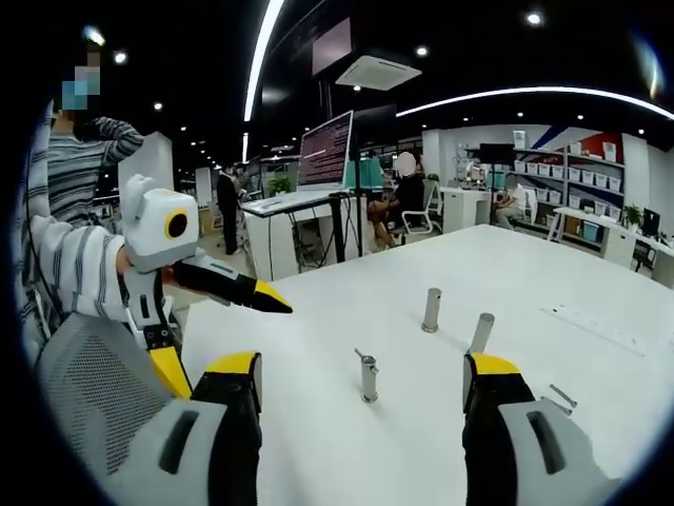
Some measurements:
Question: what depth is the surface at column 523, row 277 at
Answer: 41.5 centimetres

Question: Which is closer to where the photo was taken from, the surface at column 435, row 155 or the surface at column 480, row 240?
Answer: the surface at column 480, row 240

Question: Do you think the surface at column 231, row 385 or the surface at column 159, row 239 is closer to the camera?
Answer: the surface at column 231, row 385

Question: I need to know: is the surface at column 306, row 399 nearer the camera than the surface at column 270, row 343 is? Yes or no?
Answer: yes

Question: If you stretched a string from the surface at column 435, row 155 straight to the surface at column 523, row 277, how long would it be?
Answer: 589.0 centimetres

